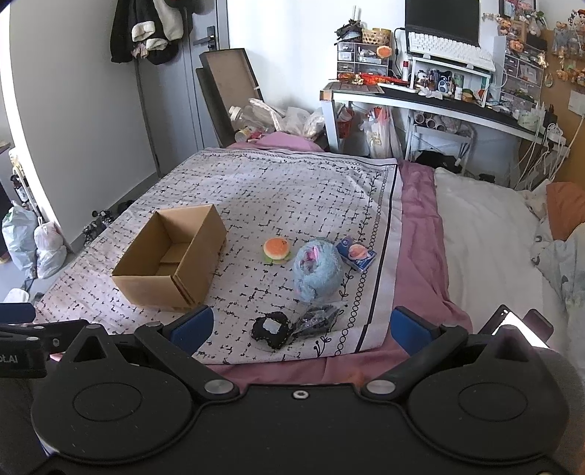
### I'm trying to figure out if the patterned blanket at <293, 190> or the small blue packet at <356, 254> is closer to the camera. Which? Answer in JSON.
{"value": "small blue packet"}

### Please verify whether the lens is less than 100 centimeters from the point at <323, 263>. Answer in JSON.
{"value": true}

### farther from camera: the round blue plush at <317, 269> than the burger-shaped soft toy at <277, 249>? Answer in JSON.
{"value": false}

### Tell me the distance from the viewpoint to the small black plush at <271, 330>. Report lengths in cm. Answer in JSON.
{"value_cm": 39.0}

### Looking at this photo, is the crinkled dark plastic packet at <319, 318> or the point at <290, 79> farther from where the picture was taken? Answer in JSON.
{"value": "point at <290, 79>"}

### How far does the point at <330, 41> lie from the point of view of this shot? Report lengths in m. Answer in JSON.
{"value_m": 1.046}

